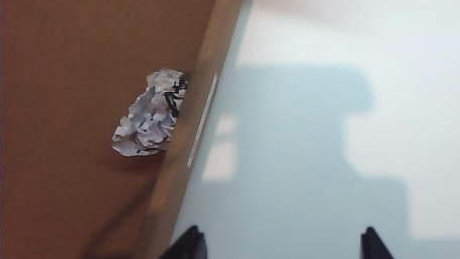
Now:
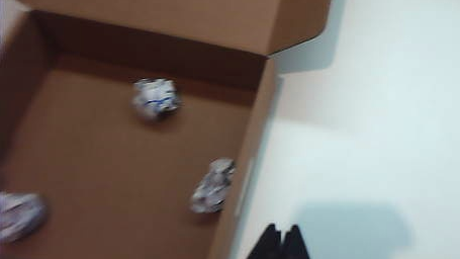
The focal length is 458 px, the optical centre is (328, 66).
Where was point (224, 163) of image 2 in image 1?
[170, 78]
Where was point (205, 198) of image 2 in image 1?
[138, 135]
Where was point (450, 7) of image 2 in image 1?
out of view
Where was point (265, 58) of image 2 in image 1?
out of view
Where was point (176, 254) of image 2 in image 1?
[92, 213]
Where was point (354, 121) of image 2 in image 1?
[373, 21]
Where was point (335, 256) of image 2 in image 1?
[339, 219]
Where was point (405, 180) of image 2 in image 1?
[444, 112]
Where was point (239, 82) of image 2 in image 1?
out of view
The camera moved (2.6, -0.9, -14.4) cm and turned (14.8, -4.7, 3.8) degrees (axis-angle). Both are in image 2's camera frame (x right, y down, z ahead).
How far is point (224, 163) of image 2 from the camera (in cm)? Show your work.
Same point in image 1: (170, 78)
Lens distortion: small
Corrected for the turn = (170, 78) rotated by (-14.8, 4.7, -3.8) degrees = (210, 208)
Shift in y = 208 - 163 = 45 px
Pixels from centre = 208 - 66 = 142 px
Depth = (focal length × move down - pixels from centre × move ahead) / shift = (458 × (-0.9) - 142 × (-14.4)) / 45 = (-412.2 - (-2044.8)) / 45 = 1632.6 / 45 = 36.3 cm
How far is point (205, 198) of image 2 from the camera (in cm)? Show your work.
Same point in image 1: (138, 135)
Lens distortion: small
Corrected for the turn = (138, 135) rotated by (-14.8, 4.7, -3.8) degrees = (177, 272)
Shift in y = 272 - 198 = 74 px
Pixels from centre = 272 - 66 = 206 px
Depth = (focal length × move down - pixels from centre × move ahead) / shift = (458 × (-0.9) - 206 × (-14.4)) / 74 = (-412.2 - (-2966.4)) / 74 = 2554.2 / 74 = 34.5 cm
